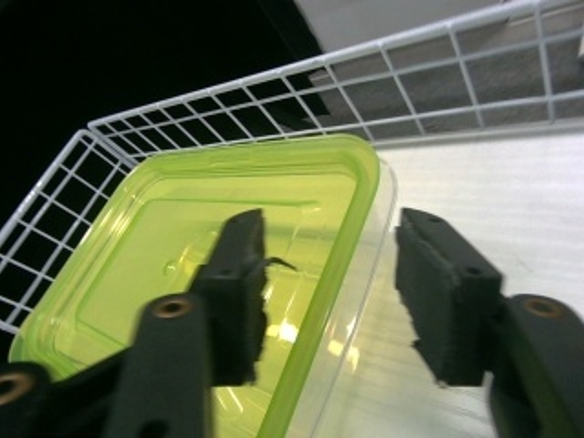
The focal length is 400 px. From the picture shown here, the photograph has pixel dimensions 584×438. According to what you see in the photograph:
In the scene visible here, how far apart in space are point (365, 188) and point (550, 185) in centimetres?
7.5

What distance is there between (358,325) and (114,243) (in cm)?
12.1

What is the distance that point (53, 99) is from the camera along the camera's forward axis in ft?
3.412

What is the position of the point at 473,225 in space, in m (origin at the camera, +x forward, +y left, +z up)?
(0.139, -0.064, -0.002)

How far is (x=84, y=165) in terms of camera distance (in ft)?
3.623

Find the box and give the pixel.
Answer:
(187, 238)

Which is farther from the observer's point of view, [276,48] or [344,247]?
[276,48]

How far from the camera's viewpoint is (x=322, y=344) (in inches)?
3.66

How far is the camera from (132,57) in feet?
3.827

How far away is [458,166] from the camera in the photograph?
0.516 ft

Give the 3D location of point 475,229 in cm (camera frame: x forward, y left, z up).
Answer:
(13.8, -6.5, -0.4)

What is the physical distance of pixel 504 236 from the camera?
0.431 feet

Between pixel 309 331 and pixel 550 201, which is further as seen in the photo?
pixel 550 201

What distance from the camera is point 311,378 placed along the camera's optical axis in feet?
0.296

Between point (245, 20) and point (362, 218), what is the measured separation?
1.160m

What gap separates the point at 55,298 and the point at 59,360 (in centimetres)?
3.6

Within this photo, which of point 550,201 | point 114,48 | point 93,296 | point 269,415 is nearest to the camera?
point 269,415

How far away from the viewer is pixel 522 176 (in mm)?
139
